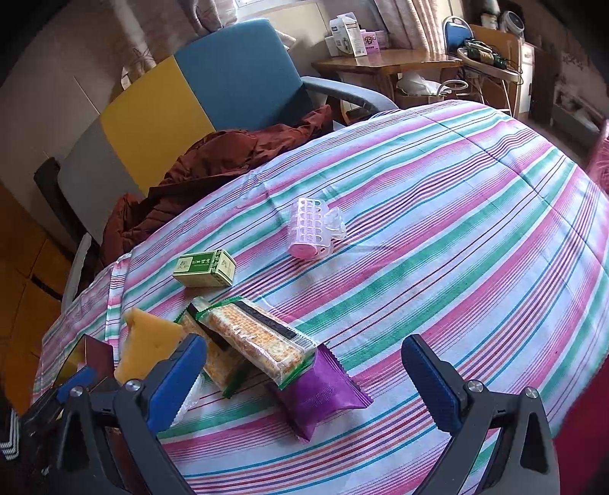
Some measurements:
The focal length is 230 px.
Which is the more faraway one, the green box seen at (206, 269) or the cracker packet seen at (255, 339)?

The green box

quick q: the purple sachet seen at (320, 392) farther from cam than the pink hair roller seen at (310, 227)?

No

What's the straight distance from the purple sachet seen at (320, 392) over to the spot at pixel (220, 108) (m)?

0.877 m

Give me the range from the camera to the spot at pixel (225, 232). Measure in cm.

29.8 cm

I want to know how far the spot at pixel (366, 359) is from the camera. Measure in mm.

169 mm

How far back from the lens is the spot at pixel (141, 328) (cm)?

16.5 cm

